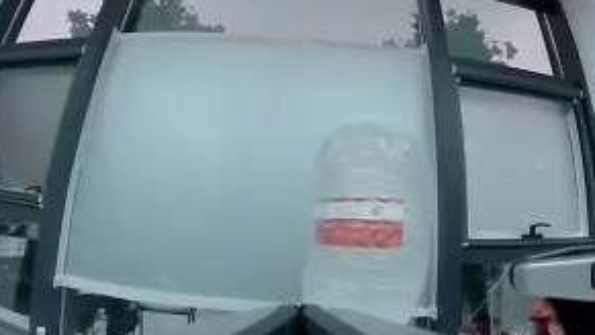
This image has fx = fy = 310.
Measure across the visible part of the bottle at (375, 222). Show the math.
Real span ≈ 24.3 cm
Edge pixels: (316, 216), (430, 228)
Apparent span = √((430 − 316)² + (228 − 216)²) = 115 px
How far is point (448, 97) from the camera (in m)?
1.267
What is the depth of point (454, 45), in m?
1.433
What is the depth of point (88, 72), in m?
1.291
